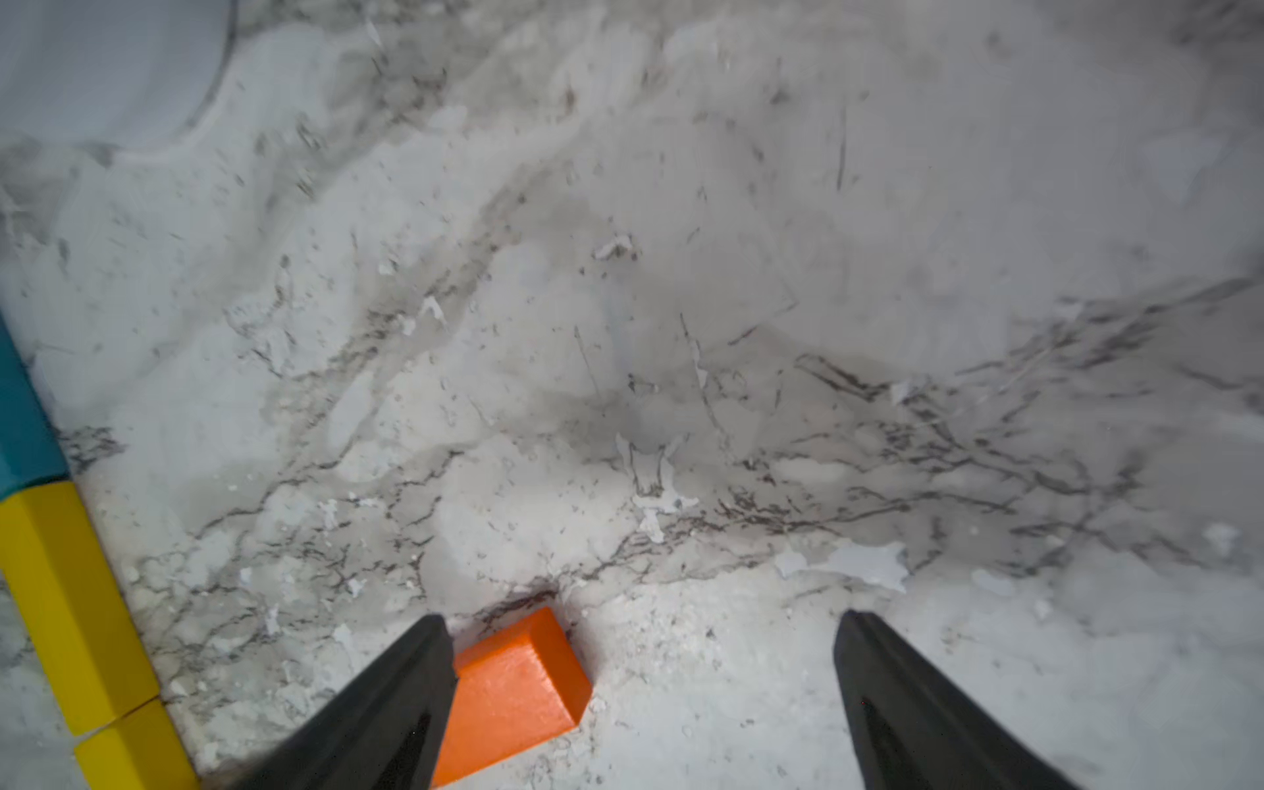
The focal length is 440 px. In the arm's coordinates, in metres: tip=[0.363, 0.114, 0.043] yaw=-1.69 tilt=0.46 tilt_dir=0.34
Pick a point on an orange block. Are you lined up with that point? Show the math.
Orange block: at (524, 689)
Going straight down, the gripper lands at: (663, 570)
Gap right in the image ≈ -0.037 m
Gap up in the image ≈ -0.032 m
Image right, in the arm's axes = (cos(yaw), sin(yaw)) = (cos(-1.69), sin(-1.69)) = (-0.119, -0.993)
Image up, in the arm's axes = (-sin(yaw), cos(yaw)) = (0.993, -0.119)
Move = gap right · image right + gap up · image up = -0.037 · (-0.119, -0.993) + (-0.032) · (0.993, -0.119) = (-0.027, 0.041) m
Goal = tip + move = (0.363, 0.114) + (-0.027, 0.041) = (0.336, 0.155) m
Length of the move = √((-0.027)² + 0.041²) = 0.049 m
Lined up (within 0.02 m)? 0.049 ≥ 0.02, so no
